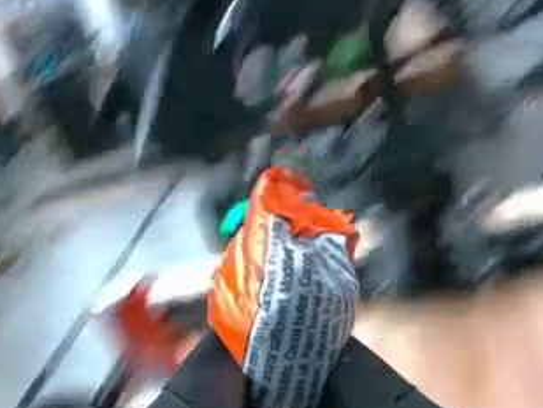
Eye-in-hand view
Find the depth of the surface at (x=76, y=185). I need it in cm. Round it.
534 centimetres
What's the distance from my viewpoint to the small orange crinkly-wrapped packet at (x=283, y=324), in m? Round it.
0.08 metres
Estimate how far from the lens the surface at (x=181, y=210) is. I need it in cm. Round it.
389 centimetres
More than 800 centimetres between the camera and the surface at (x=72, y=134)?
nope
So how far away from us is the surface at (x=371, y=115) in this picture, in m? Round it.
0.58 metres
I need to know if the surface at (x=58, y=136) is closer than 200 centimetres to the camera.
nope
